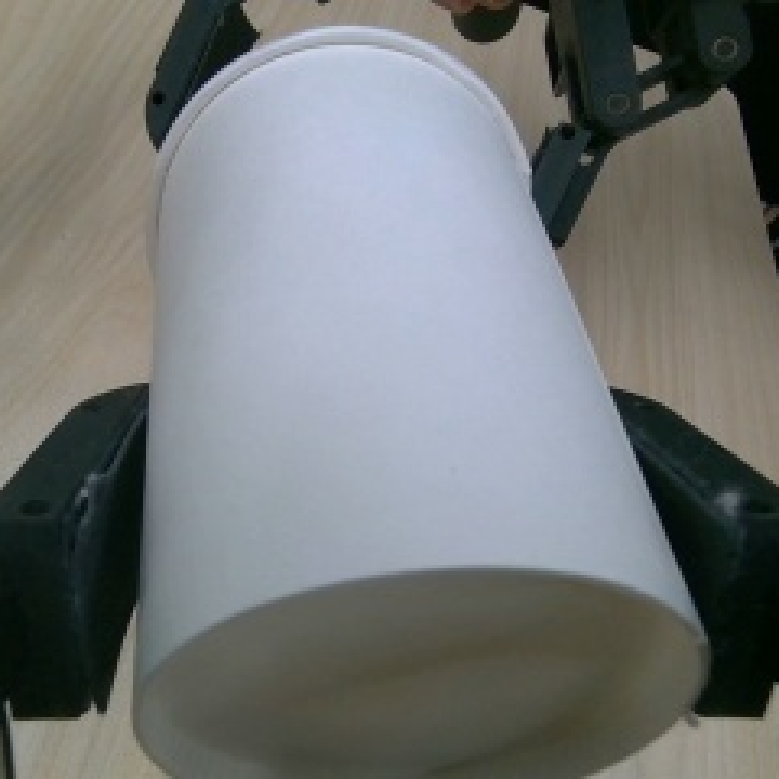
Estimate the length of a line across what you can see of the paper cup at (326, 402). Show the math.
Physical size ≈ 4.8 cm
Endpoints: (154, 402), (608, 402)
Apparent size = 608 - 154 = 454 px
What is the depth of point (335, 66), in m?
0.096
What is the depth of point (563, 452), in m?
0.061
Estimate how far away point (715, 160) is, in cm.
36.9
